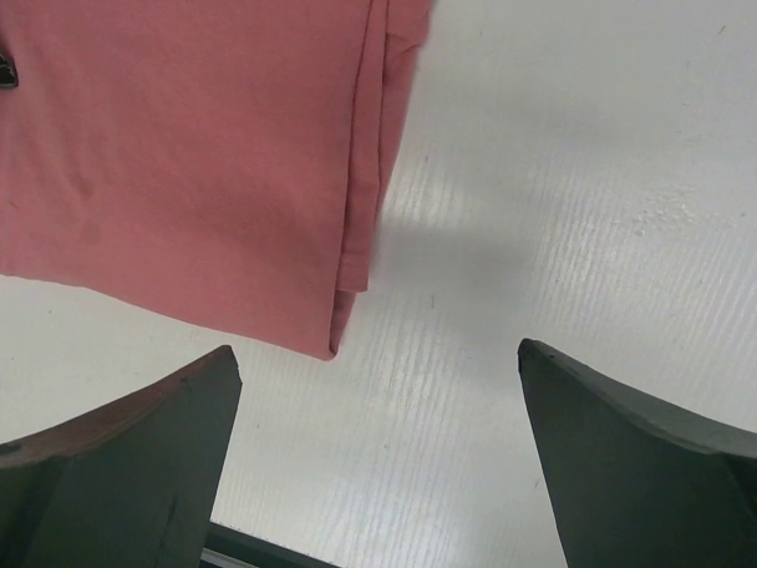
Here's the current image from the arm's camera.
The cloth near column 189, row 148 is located 16.1 cm from the end effector's fingertips.
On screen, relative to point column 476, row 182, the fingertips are lower.
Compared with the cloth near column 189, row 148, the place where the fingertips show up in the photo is lower.
